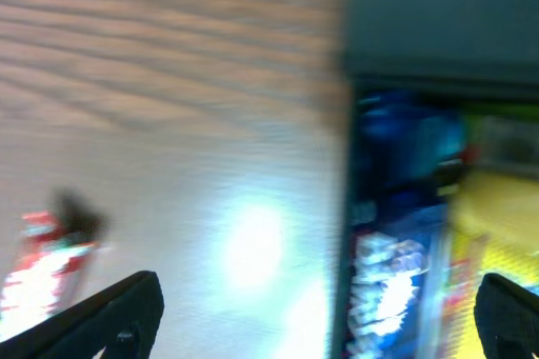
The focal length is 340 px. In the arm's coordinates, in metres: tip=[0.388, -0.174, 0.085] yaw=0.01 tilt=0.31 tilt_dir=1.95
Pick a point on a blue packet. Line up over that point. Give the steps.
Blue packet: pixel (398, 242)
Spot straight below the gripper: (333, 204)
Offset right in the image ≈ 0.029 m
Offset up in the image ≈ -0.001 m
Image right, in the arm's axes = (cos(yaw), sin(yaw)) = (cos(0.01), sin(0.01)) = (1.000, 0.010)
Image up, in the arm's axes = (-sin(yaw), cos(yaw)) = (-0.010, 1.000)
Move = offset right × image right + offset up × image up = 0.029 × (1.000, 0.010) + (-0.001) × (-0.010, 1.000) = (0.029, -0.001) m
New position = tip + move = (0.388, -0.174) + (0.029, -0.001) = (0.417, -0.175) m
Distance to move = √(0.029² + (-0.001)²) = 0.029 m
Already lined up (within 0.02 m)? 0.029 ≥ 0.02, so no
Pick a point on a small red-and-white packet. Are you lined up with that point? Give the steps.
Small red-and-white packet: pixel (37, 277)
Spot straight below the gripper: (333, 204)
Offset right in the image ≈ -0.175 m
Offset up in the image ≈ -0.049 m
Image right, in the arm's axes = (cos(yaw), sin(yaw)) = (cos(0.01), sin(0.01)) = (1.000, 0.010)
Image up, in the arm's axes = (-sin(yaw), cos(yaw)) = (-0.010, 1.000)
Move = offset right × image right + offset up × image up = -0.175 × (1.000, 0.010) + (-0.049) × (-0.010, 1.000) = (-0.175, -0.051) m
New position = tip + move = (0.388, -0.174) + (-0.175, -0.051) = (0.213, -0.225) m
Distance to move = √((-0.175)² + (-0.051)²) = 0.182 m
Lined up (within 0.02 m)? 0.182 ≥ 0.02, so no
